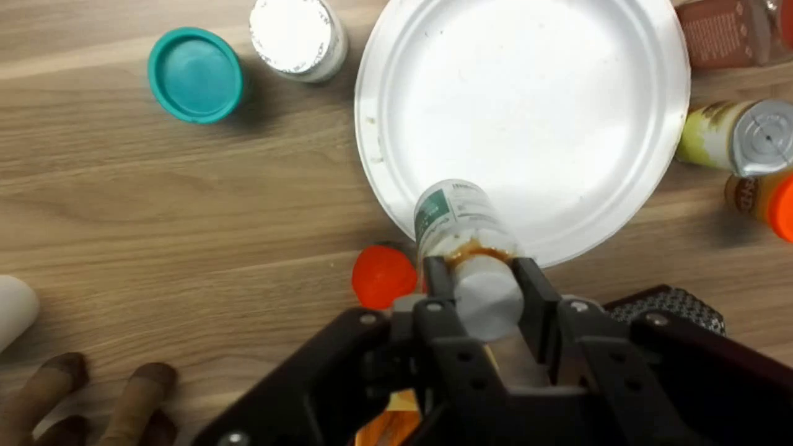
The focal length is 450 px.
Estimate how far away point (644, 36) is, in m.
0.292
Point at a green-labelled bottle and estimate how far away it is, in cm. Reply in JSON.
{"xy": [455, 214], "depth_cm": 18.8}
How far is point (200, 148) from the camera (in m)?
0.315
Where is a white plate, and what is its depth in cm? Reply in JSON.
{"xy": [526, 118], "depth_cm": 31.5}
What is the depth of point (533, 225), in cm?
32.7
